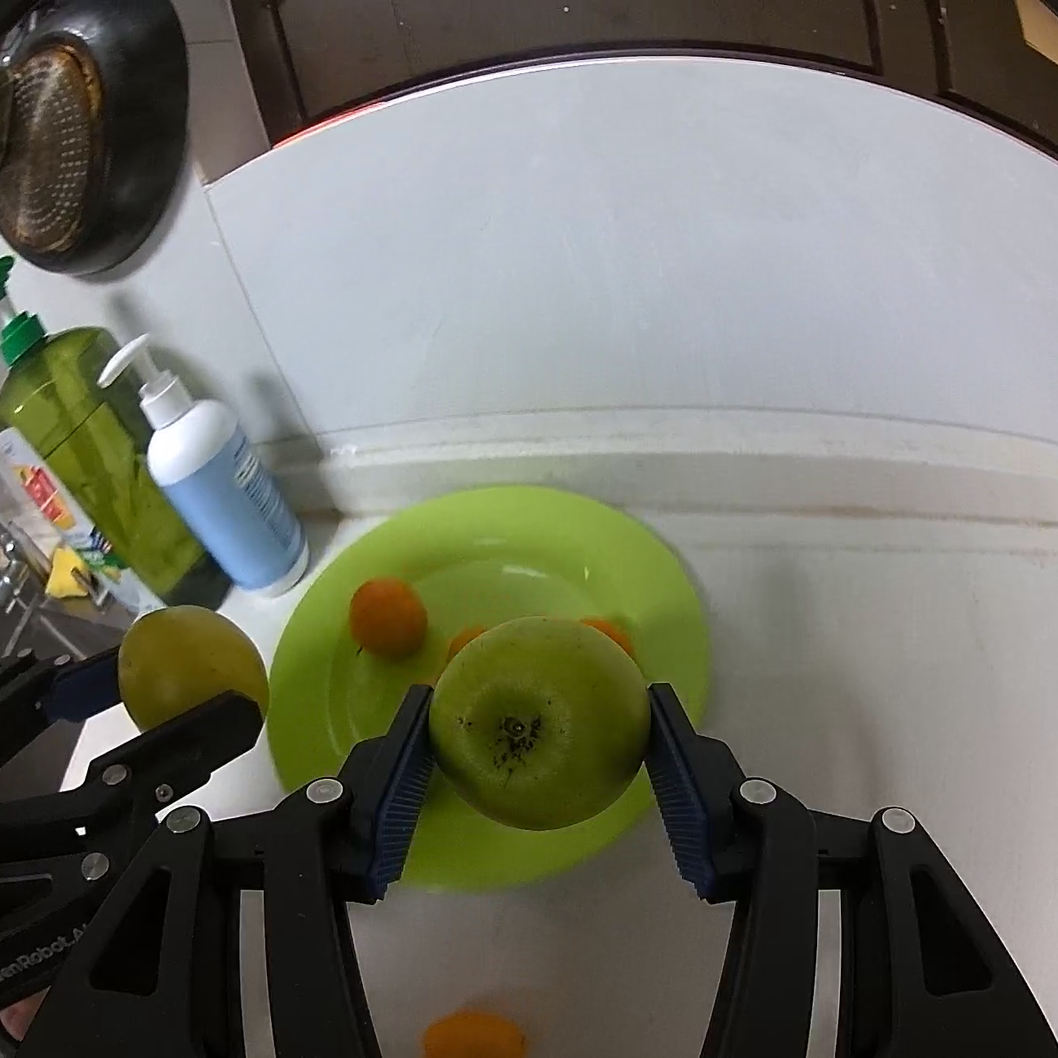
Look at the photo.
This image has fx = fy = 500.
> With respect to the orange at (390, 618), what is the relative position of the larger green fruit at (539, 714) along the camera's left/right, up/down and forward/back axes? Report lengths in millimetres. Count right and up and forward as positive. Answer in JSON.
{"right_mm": 71, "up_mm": -2, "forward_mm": -136}
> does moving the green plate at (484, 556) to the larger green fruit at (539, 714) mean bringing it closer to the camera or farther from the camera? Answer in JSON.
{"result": "closer"}
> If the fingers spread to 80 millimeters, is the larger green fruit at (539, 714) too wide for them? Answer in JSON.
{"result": false}
